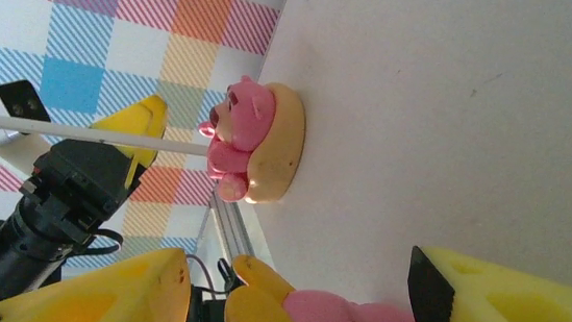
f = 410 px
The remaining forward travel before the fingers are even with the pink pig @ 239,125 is 10 centimeters.
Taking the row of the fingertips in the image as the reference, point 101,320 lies below it.
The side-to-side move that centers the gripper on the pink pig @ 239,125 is 3 centimeters to the left.
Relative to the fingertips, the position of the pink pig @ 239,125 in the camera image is higher.
